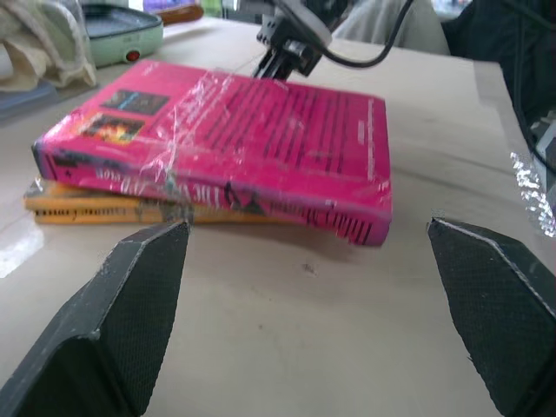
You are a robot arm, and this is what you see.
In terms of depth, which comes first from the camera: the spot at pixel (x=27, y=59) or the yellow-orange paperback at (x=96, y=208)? yellow-orange paperback at (x=96, y=208)
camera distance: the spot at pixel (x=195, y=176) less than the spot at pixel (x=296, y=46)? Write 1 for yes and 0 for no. 1
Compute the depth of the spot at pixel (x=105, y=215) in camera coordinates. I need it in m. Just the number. 0.195
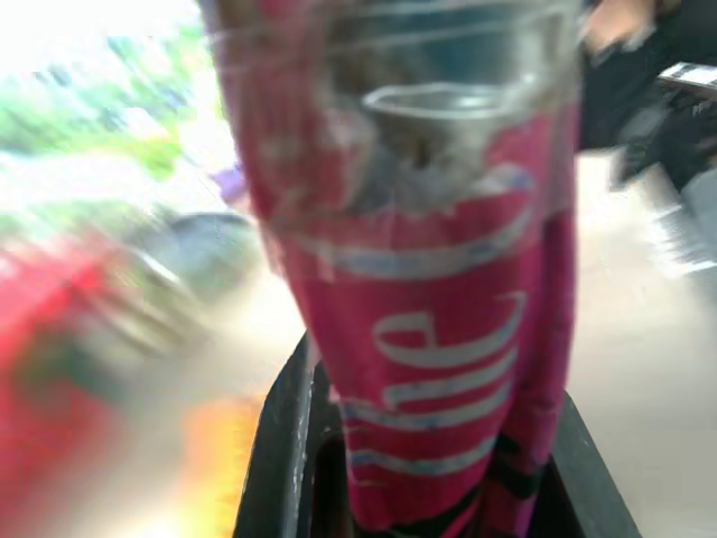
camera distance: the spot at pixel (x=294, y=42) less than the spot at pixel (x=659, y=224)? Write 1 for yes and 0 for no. 1
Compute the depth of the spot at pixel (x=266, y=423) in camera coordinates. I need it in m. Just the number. 0.064
